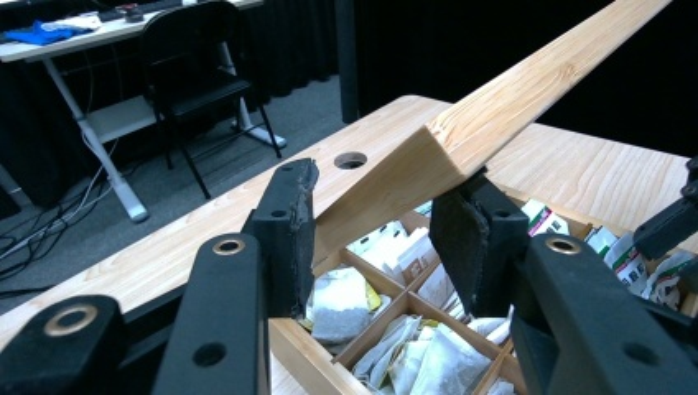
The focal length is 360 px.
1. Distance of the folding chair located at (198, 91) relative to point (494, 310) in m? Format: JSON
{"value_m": 1.73}
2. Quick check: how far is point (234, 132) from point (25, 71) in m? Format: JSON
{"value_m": 0.98}
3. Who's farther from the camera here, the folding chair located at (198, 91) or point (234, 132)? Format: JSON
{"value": "point (234, 132)"}
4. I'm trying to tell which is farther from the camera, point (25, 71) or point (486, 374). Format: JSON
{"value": "point (25, 71)"}
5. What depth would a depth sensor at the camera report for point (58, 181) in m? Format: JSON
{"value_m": 1.74}
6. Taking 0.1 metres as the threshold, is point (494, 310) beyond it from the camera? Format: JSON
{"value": false}
